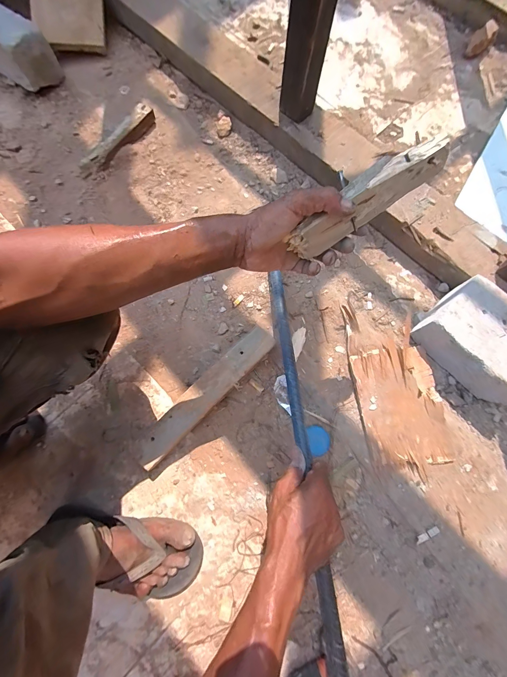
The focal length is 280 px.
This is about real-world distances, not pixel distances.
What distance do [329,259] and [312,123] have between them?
50.1cm

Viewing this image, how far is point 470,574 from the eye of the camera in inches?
18.26

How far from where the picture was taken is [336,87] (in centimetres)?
75.5

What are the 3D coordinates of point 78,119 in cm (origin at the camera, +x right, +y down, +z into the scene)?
(-44.4, -55.3, 71.9)

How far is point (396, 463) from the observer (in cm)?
51.1

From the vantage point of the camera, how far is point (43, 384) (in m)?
0.311

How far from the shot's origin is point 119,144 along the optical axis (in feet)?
2.204

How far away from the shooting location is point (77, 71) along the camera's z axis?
74.1 cm

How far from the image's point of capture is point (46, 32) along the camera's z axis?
692mm

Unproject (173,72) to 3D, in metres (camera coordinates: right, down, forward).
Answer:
(-0.215, -0.714, 0.763)

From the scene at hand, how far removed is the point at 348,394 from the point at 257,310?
0.246m

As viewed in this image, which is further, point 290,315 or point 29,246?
point 290,315

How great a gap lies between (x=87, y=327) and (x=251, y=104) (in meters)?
0.671

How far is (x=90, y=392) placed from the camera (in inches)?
21.51

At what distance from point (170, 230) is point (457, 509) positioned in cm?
63.0

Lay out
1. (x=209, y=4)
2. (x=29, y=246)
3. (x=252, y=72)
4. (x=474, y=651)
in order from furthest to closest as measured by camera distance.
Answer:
1. (x=209, y=4)
2. (x=252, y=72)
3. (x=474, y=651)
4. (x=29, y=246)

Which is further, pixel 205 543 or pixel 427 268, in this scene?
pixel 427 268

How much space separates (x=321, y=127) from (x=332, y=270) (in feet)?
1.078

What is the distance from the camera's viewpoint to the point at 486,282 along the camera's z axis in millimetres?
511

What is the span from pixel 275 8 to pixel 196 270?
104.8 cm

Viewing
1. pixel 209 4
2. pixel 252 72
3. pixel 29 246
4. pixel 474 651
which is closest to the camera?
pixel 29 246

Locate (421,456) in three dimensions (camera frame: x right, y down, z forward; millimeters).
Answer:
(300, 211, 509)

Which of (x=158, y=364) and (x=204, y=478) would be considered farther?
(x=158, y=364)
